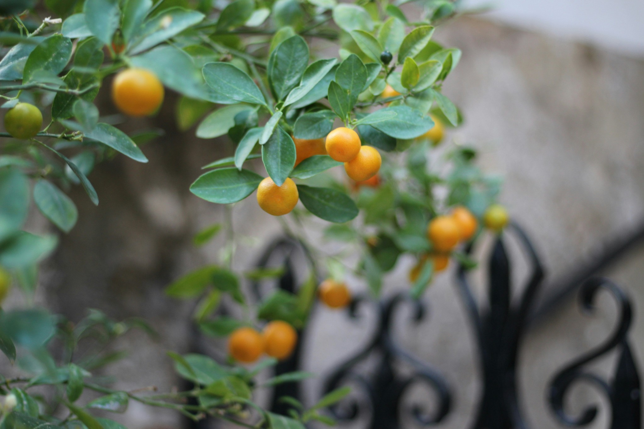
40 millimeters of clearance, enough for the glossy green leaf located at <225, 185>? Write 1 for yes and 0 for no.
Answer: 1
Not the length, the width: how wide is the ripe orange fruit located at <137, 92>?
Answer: around 33 millimeters
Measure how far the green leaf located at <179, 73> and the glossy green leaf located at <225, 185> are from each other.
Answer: around 144 millimeters
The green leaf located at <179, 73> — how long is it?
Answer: around 56 millimeters
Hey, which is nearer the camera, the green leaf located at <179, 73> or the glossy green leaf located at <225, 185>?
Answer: the green leaf
